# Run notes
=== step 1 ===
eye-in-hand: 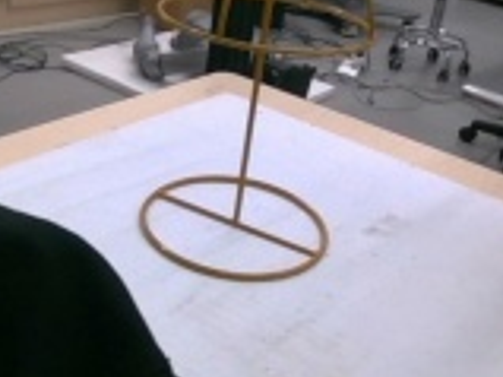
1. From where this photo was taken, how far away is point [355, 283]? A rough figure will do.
Around 21 inches.
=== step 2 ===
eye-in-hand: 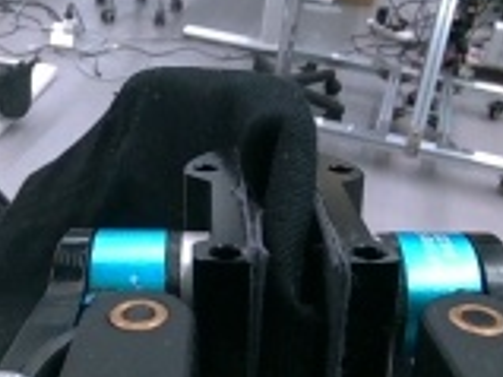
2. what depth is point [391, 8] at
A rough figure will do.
Close to 125 inches.
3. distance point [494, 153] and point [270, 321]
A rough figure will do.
Just about 91 inches.
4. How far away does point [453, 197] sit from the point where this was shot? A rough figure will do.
Its depth is about 79 inches.
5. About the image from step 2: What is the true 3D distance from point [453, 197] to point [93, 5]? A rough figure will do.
Around 72 inches.
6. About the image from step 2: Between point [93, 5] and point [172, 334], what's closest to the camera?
Point [172, 334] is nearer the lens.
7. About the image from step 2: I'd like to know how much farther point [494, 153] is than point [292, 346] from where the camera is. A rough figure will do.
The gap is 86 inches.
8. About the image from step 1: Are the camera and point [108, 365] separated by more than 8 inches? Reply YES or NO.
YES.
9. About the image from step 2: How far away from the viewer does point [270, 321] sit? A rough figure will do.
That's 3 inches.
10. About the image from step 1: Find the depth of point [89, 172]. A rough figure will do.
25 inches, roughly.
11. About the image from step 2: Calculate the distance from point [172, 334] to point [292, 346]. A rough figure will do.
Estimated: 1 inch.
